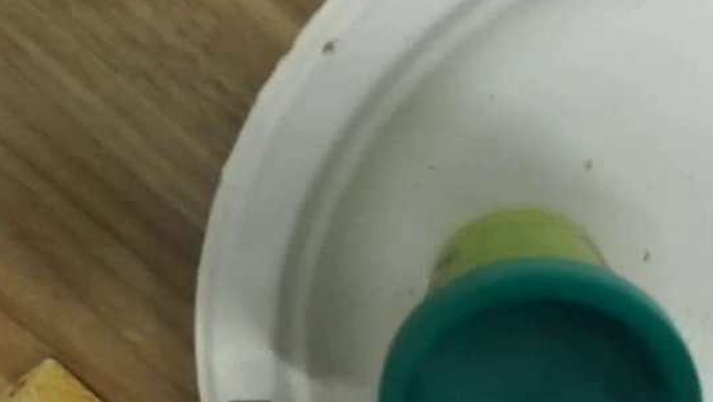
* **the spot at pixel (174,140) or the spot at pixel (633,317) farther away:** The spot at pixel (174,140)
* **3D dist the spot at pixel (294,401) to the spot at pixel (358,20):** 3 in
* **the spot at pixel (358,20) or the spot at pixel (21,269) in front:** The spot at pixel (358,20)
